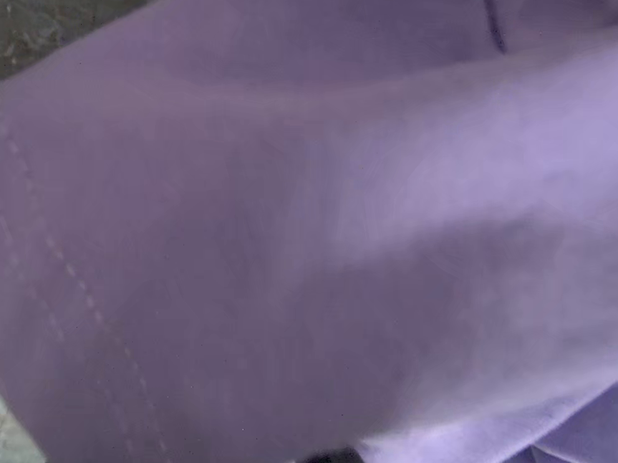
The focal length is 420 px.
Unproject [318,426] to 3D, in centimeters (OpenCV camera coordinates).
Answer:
(0.0, 2.5, 6.3)

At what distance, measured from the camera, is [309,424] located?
0.06m

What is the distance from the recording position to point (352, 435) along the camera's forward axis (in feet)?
0.22

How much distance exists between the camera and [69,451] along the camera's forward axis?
0.05 meters

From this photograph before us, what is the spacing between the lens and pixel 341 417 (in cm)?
6.4

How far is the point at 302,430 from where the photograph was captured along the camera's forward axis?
0.06 meters

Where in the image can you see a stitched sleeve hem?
(124, 294)

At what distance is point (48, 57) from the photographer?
0.07 m

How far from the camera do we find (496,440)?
159 millimetres

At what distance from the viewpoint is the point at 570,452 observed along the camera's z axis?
0.16m
